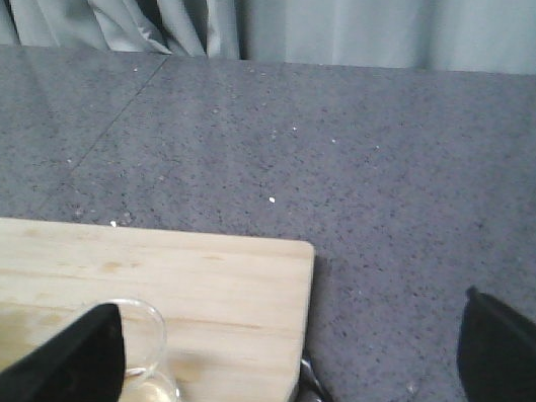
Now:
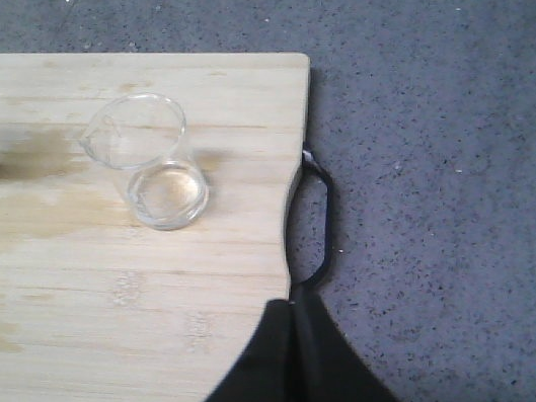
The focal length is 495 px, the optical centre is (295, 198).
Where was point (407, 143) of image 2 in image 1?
[423, 358]
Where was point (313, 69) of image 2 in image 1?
[317, 257]
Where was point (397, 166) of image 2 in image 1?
[411, 387]
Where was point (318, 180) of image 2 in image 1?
[317, 399]
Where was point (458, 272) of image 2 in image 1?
out of view
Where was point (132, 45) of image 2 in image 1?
[127, 214]
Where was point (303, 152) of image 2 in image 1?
[301, 362]
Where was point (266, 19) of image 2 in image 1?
[271, 199]
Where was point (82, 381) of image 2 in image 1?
out of view
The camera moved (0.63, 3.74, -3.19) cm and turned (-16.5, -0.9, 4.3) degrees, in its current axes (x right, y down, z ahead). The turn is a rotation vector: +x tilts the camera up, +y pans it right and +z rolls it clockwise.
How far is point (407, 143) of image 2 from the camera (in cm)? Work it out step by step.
Same point in image 1: (423, 358)
Lens distortion: small
Corrected for the turn = (423, 358) rotated by (16.5, 0.9, -4.3) degrees = (431, 201)
Disparity in y = 201 - 143 = 58 px
Pixels from centre = 201 - 198 = 3 px
Depth = (focal length * move down - pixels from centre * move ahead) / disparity = (495 * 3.74 - 3 * (-3.19)) / 58 = (1851.3 - (-9.57)) / 58 = 1860.87 / 58 = 32.1 cm
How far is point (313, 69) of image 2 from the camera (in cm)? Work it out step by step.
Same point in image 1: (317, 257)
Lens distortion: small
Corrected for the turn = (317, 257) rotated by (16.5, 0.9, -4.3) degrees = (324, 111)
Disparity in y = 111 - 69 = 42 px
Pixels from centre = 111 - 198 = -87 px
Depth = (focal length * move down - pixels from centre * move ahead) / disparity = (495 * 3.74 - (-87) * (-3.19)) / 42 = (1851.3 - 277.53) / 42 = 1573.77 / 42 = 37.5 cm
